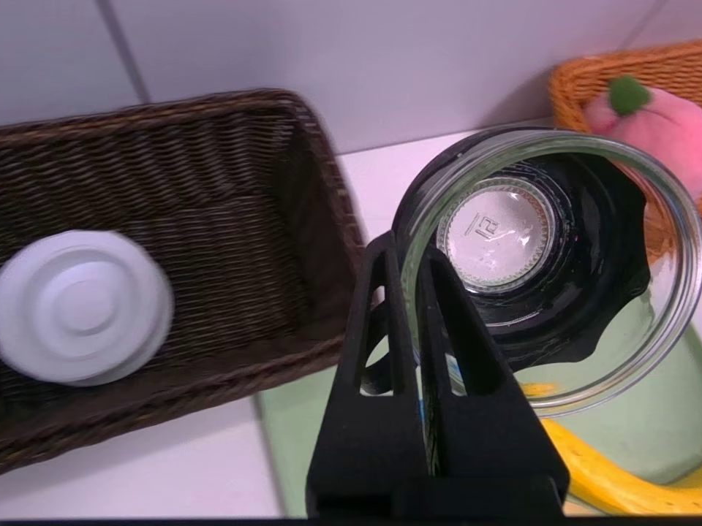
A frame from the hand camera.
Which is at less depth: the spot at (53, 126) or the spot at (673, 353)? The spot at (53, 126)
Find the real distance, not the image one, between the spot at (332, 341) and the spot at (250, 442). Use centimetres. A rough figure will do. Write numbers in words. Thirteen centimetres
Is the spot at (77, 102) more remote from the camera than the spot at (250, 442)? Return a boolean. False
